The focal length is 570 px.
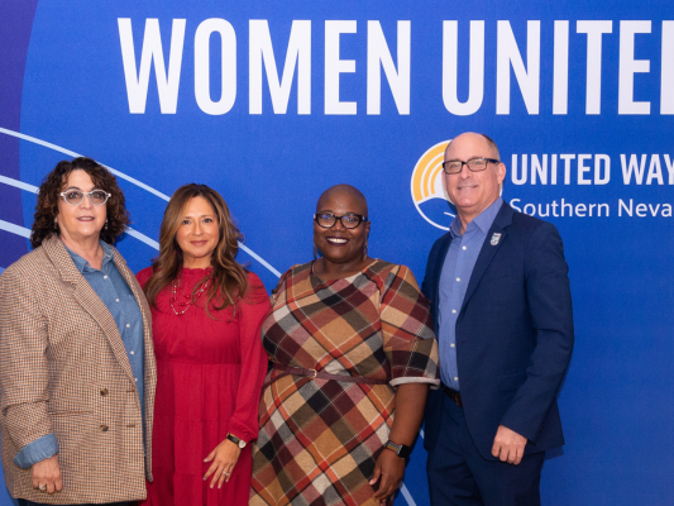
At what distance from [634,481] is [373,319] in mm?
1824

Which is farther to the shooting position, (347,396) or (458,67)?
(458,67)

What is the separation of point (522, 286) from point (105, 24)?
2.45 meters

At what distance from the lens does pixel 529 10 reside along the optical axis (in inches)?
114

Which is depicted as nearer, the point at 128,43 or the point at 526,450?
the point at 526,450

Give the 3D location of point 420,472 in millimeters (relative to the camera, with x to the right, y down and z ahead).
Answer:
(441, 1161, 2999)

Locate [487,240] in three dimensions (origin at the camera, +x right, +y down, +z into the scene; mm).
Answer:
(610, -49, 2303)

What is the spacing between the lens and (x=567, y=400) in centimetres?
296

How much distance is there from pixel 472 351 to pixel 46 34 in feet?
8.72

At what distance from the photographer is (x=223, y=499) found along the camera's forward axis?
2.34 m

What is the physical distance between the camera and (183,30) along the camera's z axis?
293 cm

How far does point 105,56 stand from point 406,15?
1.58 metres

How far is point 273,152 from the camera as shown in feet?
9.78

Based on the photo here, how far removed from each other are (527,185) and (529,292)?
37.0 inches

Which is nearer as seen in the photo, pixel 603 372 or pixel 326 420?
pixel 326 420

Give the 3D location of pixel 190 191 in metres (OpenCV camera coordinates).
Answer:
(-0.65, -0.27, 2.50)

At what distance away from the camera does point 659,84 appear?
2.92m

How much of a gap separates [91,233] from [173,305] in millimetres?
441

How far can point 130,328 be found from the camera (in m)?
2.19

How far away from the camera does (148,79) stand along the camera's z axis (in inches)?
116

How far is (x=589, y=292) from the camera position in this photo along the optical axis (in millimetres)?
2957
